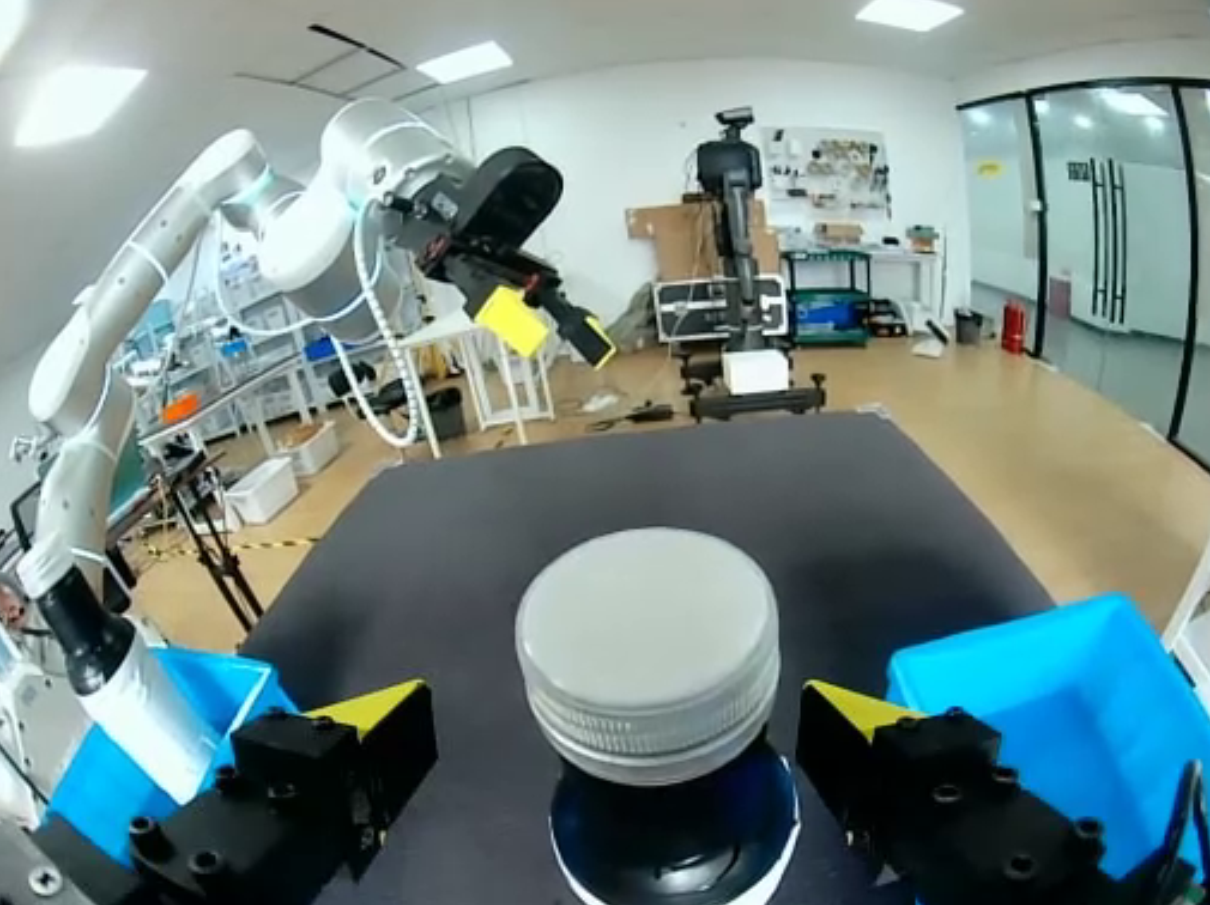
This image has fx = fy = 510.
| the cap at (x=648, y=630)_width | 3.4 centimeters |
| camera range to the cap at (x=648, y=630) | 6.5 centimeters |
